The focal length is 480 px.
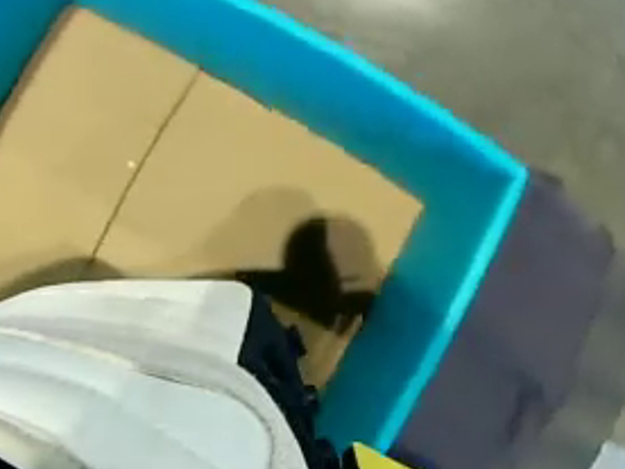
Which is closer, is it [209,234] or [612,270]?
[209,234]

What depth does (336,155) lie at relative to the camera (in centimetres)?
36.6

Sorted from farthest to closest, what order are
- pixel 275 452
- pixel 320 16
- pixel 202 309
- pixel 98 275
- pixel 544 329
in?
1. pixel 320 16
2. pixel 544 329
3. pixel 98 275
4. pixel 202 309
5. pixel 275 452

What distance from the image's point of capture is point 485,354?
387 mm

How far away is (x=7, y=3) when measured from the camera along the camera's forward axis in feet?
0.87

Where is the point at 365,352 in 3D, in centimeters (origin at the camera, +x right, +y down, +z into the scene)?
(3.7, 8.1, 32.2)

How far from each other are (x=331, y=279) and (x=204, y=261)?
9.7cm

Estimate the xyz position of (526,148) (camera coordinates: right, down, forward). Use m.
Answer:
(0.617, -0.257, 1.270)

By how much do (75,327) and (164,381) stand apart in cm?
2.9

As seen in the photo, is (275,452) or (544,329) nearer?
(275,452)

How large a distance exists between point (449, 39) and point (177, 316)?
53.05 inches

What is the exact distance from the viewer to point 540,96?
1.28m

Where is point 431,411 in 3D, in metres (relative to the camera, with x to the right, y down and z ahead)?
(0.103, 0.150, 0.380)

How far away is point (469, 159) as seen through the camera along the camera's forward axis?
25.6 centimetres

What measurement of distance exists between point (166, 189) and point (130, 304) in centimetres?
25.5

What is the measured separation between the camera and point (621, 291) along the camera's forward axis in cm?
41.1

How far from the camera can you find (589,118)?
51.39 inches

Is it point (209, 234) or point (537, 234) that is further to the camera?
point (537, 234)

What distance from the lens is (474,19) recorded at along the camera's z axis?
1.26 meters

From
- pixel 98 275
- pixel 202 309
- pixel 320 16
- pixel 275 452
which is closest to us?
pixel 275 452

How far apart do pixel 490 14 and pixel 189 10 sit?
51.14 inches

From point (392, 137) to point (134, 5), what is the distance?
0.20 meters

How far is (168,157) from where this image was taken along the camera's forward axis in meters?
0.35
